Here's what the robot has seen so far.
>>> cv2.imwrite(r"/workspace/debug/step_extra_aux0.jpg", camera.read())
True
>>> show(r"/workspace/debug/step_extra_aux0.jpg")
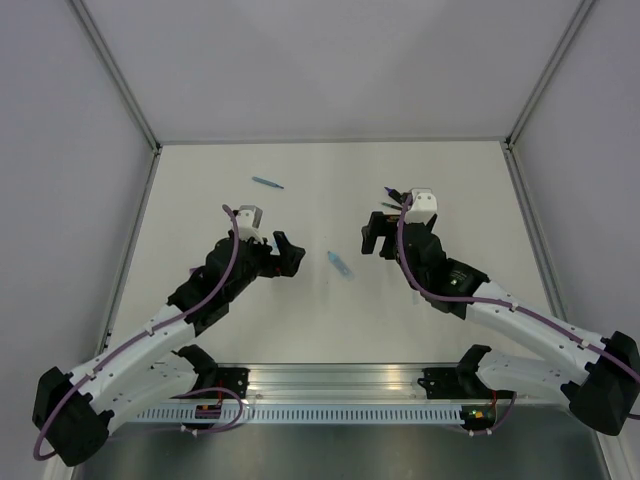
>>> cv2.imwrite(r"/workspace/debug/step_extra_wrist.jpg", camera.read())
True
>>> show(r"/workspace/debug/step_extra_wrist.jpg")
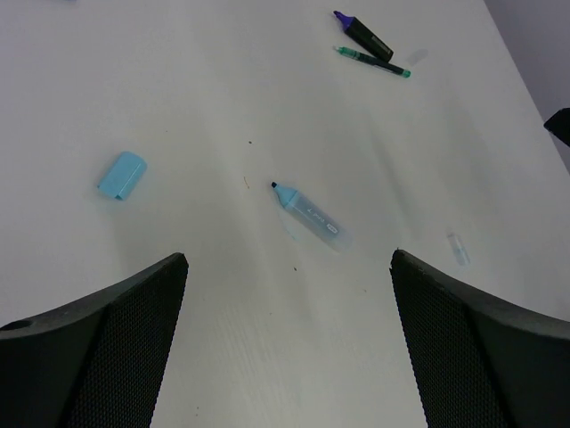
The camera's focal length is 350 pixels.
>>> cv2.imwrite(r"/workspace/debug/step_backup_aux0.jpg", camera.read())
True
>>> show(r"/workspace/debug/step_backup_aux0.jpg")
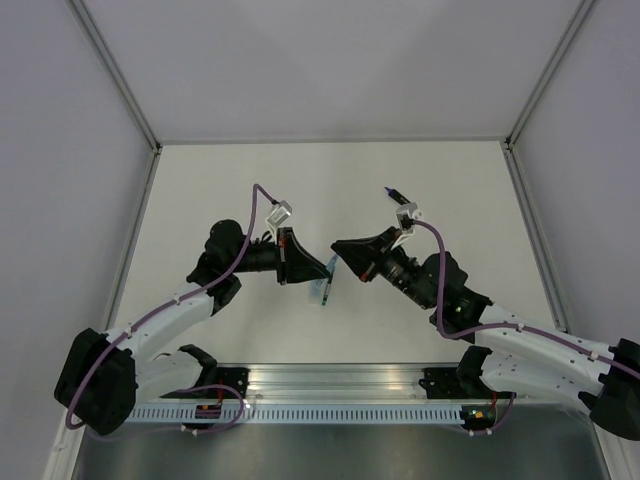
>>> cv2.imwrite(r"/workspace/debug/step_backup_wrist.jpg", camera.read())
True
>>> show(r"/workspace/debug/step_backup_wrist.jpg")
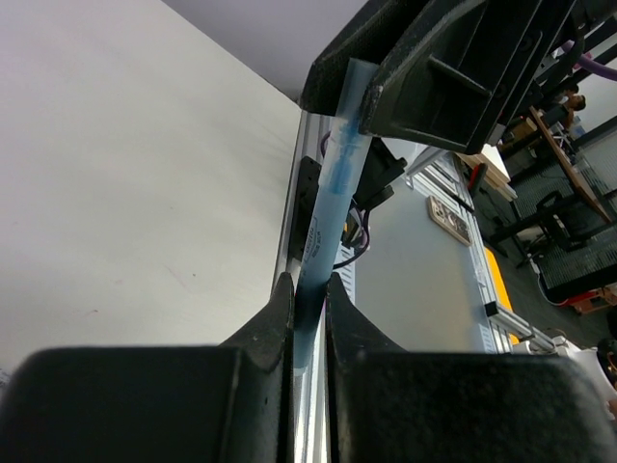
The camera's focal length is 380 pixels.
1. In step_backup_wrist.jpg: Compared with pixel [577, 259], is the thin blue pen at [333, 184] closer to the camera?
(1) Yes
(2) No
(1) Yes
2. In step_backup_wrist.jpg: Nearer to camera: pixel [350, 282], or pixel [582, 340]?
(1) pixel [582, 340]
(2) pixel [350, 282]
(2) pixel [350, 282]
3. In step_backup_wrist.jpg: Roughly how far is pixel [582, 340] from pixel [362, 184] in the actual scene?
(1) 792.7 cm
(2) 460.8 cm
(2) 460.8 cm
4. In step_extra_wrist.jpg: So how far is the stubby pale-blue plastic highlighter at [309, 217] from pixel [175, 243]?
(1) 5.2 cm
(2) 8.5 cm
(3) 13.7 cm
(3) 13.7 cm
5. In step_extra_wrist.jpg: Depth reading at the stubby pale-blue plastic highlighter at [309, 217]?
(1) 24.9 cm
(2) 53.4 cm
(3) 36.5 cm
(3) 36.5 cm
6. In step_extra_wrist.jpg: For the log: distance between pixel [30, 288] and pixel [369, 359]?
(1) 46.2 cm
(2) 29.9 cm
(2) 29.9 cm
